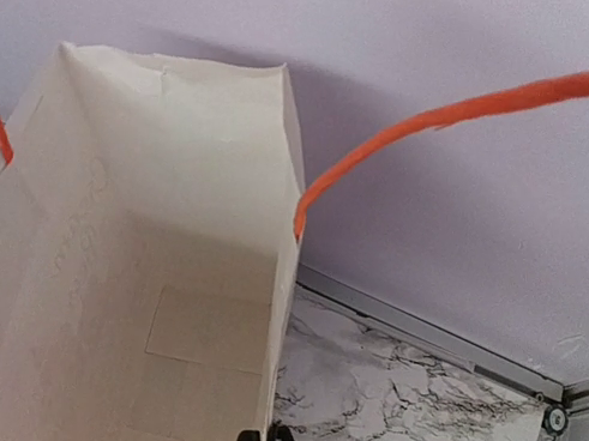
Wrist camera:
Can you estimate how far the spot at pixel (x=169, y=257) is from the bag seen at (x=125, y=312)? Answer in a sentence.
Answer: The straight-line distance between the bag seen at (x=125, y=312) and the spot at pixel (x=169, y=257) is 5.6cm.
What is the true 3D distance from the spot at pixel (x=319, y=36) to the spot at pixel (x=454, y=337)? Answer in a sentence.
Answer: From the spot at pixel (x=319, y=36) to the spot at pixel (x=454, y=337) it is 33.2cm.
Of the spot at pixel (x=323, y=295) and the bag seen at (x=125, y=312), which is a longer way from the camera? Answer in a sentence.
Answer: Of the spot at pixel (x=323, y=295) and the bag seen at (x=125, y=312), the one with the larger depth is the spot at pixel (x=323, y=295).
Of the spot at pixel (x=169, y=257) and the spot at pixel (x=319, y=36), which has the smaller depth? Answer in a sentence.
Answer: Of the spot at pixel (x=169, y=257) and the spot at pixel (x=319, y=36), the lower depth value goes to the spot at pixel (x=319, y=36).
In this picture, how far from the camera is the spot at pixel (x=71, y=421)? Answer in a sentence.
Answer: The spot at pixel (x=71, y=421) has a depth from the camera of 21.5cm.
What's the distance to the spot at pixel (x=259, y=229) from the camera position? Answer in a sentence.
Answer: Seen from the camera, the spot at pixel (x=259, y=229) lies at a depth of 26.9cm.
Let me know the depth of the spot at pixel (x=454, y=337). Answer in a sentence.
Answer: The range from the camera to the spot at pixel (x=454, y=337) is 40.8cm.
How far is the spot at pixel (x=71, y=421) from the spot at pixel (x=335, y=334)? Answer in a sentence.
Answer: The spot at pixel (x=71, y=421) and the spot at pixel (x=335, y=334) are 25.2cm apart.
